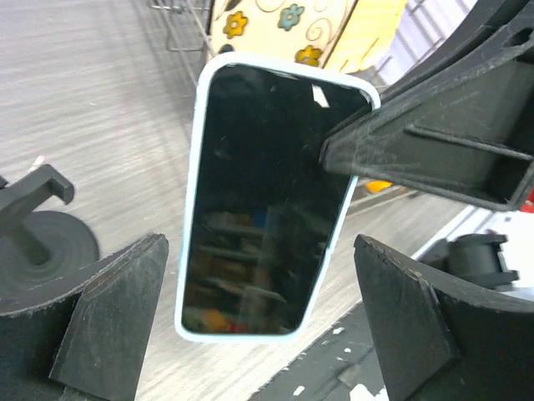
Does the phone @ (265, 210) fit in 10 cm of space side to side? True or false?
True
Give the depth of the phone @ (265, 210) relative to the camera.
15.1 cm
